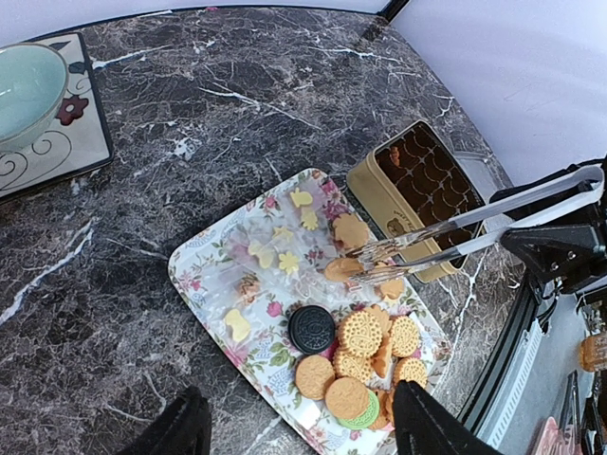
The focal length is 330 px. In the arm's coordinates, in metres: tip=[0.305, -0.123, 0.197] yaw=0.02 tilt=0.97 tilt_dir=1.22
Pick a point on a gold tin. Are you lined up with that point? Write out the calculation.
Gold tin: at (410, 184)
Where the gripper would land if lowered vertically: (198, 383)
Error right in the picture: about 0.227 m
Error up in the picture: about 0.231 m
Picture right, in the arm's axes = (cos(yaw), sin(yaw)) = (cos(0.02), sin(0.02)) = (1.000, 0.020)
Picture up, in the arm's axes = (-sin(yaw), cos(yaw)) = (-0.020, 1.000)
Move = error right * picture right + error up * picture up = 0.227 * (1.000, 0.020) + 0.231 * (-0.020, 1.000) = (0.222, 0.236) m
New position = tip + move = (0.305, -0.123) + (0.222, 0.236) = (0.527, 0.113) m
Distance to move = sqrt(0.222^2 + 0.236^2) = 0.324 m
Lined up (within 0.02 m)? 0.324 >= 0.02, so no
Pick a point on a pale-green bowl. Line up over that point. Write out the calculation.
Pale-green bowl: at (34, 75)
Where the gripper would land if lowered vertically: (198, 383)
Error right in the picture: about -0.209 m
Error up in the picture: about 0.229 m
Picture right, in the arm's axes = (cos(yaw), sin(yaw)) = (cos(0.02), sin(0.02)) = (1.000, 0.020)
Picture up, in the arm's axes = (-sin(yaw), cos(yaw)) = (-0.020, 1.000)
Move = error right * picture right + error up * picture up = -0.209 * (1.000, 0.020) + 0.229 * (-0.020, 1.000) = (-0.214, 0.225) m
New position = tip + move = (0.305, -0.123) + (-0.214, 0.225) = (0.091, 0.102) m
Distance to move = sqrt((-0.214)^2 + 0.225^2) = 0.311 m
Lined up already (within 0.02 m)? 0.311 >= 0.02, so no
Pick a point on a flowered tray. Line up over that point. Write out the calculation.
Flowered tray: at (218, 279)
Where the gripper would land if lowered vertically: (198, 383)
Error right in the picture: about 0.009 m
Error up in the picture: about 0.091 m
Picture right, in the arm's axes = (cos(yaw), sin(yaw)) = (cos(0.02), sin(0.02)) = (1.000, 0.020)
Picture up, in the arm's axes = (-sin(yaw), cos(yaw)) = (-0.020, 1.000)
Move = error right * picture right + error up * picture up = 0.009 * (1.000, 0.020) + 0.091 * (-0.020, 1.000) = (0.007, 0.091) m
New position = tip + move = (0.305, -0.123) + (0.007, 0.091) = (0.312, -0.032) m
Distance to move = sqrt(0.007^2 + 0.091^2) = 0.091 m
Lined up already (within 0.02 m)? 0.091 >= 0.02, so no
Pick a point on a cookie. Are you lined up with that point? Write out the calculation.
Cookie: at (315, 374)
Where the gripper would land if lowered vertically: (198, 383)
Error right in the picture: about 0.104 m
Error up in the picture: about 0.011 m
Picture right, in the arm's axes = (cos(yaw), sin(yaw)) = (cos(0.02), sin(0.02)) = (1.000, 0.020)
Picture up, in the arm's axes = (-sin(yaw), cos(yaw)) = (-0.020, 1.000)
Move = error right * picture right + error up * picture up = 0.104 * (1.000, 0.020) + 0.011 * (-0.020, 1.000) = (0.104, 0.013) m
New position = tip + move = (0.305, -0.123) + (0.104, 0.013) = (0.409, -0.110) m
Distance to move = sqrt(0.104^2 + 0.013^2) = 0.105 m
Lined up (within 0.02 m)? 0.105 >= 0.02, so no
